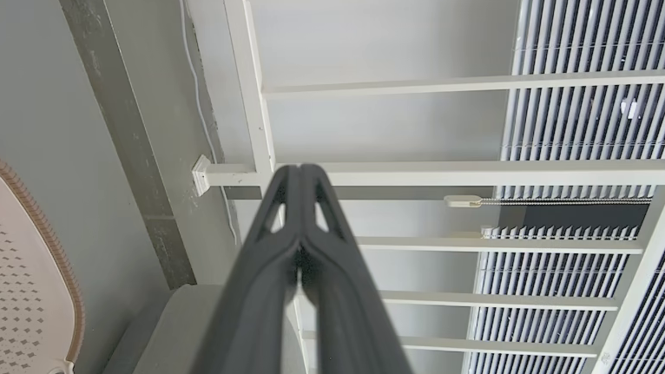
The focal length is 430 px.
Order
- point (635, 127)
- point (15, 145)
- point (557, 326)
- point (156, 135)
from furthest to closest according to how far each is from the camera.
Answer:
point (557, 326)
point (635, 127)
point (156, 135)
point (15, 145)

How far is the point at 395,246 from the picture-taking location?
1.034 meters

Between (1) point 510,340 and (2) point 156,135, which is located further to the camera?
(1) point 510,340

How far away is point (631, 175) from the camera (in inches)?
33.88

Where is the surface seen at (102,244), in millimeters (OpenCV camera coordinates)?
(-400, 101, 710)

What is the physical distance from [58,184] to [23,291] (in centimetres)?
20.1

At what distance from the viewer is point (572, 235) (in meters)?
1.087

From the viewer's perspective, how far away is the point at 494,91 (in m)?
1.031

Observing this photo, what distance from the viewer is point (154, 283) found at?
2.927ft

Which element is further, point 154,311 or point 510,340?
point 510,340

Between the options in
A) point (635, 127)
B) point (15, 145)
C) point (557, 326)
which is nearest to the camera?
point (15, 145)

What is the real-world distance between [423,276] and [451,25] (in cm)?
67.6

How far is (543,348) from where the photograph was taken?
1192 millimetres

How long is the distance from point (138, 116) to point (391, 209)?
28.13 inches

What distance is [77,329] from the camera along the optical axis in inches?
18.23

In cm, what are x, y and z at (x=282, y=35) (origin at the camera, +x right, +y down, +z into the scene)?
(-11.8, -36.2, 98.3)

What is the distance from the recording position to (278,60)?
1.022 meters

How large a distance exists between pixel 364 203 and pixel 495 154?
354 mm

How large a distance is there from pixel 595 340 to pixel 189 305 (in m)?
0.992

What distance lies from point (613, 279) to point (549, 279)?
0.474 feet

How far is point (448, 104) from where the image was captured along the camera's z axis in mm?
1052

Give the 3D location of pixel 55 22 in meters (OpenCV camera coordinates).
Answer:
(-0.418, -0.248, 0.580)

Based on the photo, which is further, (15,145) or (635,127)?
(635,127)
